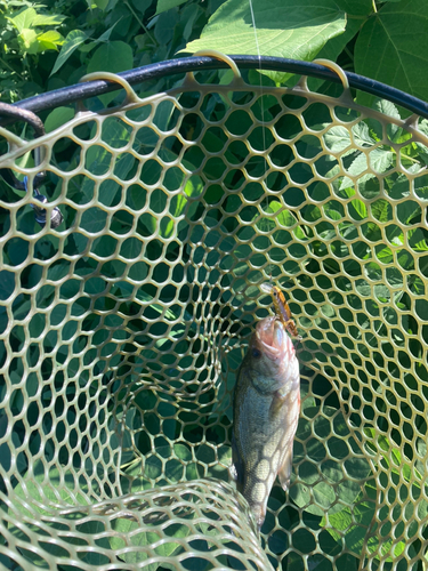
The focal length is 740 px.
If you measured the fishing lure at (282, 308) with a tape, what would you get along its longest side, in cm? Use a full sentence. Lengthwise, the fishing lure at (282, 308) comes in at around 6 cm.
If I drew a straight line from the metal clip at (42, 210) to the fish at (264, 415), how long would it be, in cm? Use a full sentence. Going straight from the metal clip at (42, 210) to the fish at (264, 415) covers 26 cm.
Tell me the distance between the camera and the fishing lure at (282, 308). (Unit: cm) Use a full sentence. The fishing lure at (282, 308) appears at a camera distance of 63 cm.
Jaw opening for the metal clip at (42, 210), in cm? Use a full sentence. A grasp on the metal clip at (42, 210) requires a jaw opening of about 2 cm.
will need to grip the fish at (264, 415), how wide is it
(Unit: cm) Use a full sentence. The real-world width of the fish at (264, 415) is close to 6 cm.
